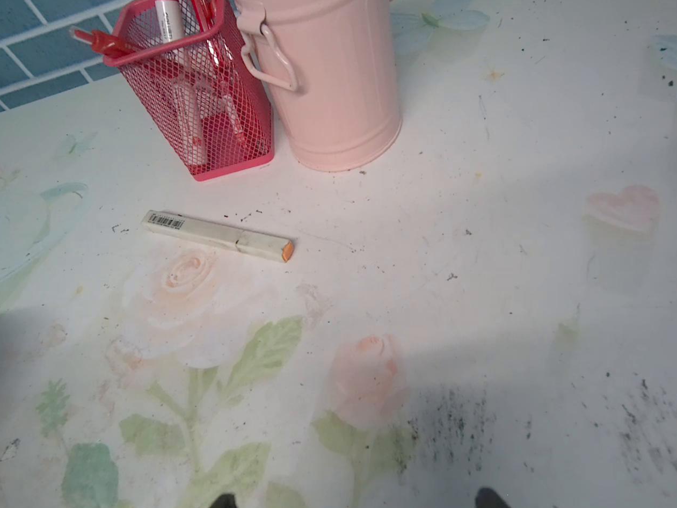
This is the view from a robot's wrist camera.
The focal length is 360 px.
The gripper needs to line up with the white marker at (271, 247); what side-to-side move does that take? Left 0.052m.
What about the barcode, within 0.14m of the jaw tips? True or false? False.
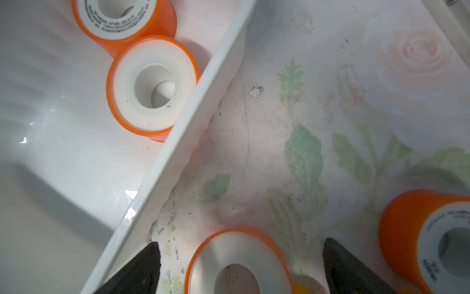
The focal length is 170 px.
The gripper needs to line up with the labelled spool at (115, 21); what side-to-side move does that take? Left 0.095m.
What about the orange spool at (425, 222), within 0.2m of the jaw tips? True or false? True.
